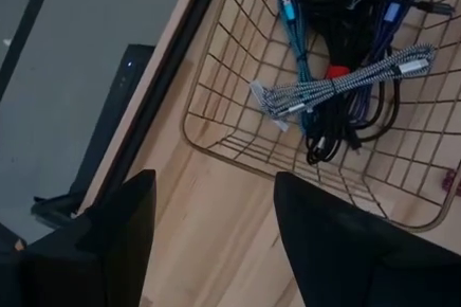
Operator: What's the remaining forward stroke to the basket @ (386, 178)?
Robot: 0.234 m
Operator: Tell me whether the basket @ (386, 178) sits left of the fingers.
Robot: no
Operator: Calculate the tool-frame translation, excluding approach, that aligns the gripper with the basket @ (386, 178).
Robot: 0.202 m right and 0.120 m down
